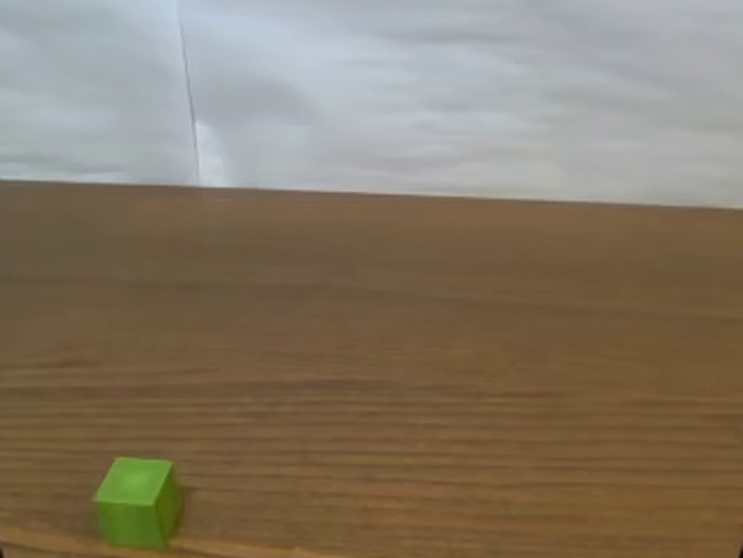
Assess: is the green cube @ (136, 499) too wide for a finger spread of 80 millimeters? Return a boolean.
False
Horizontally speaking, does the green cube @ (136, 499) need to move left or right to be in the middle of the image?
right
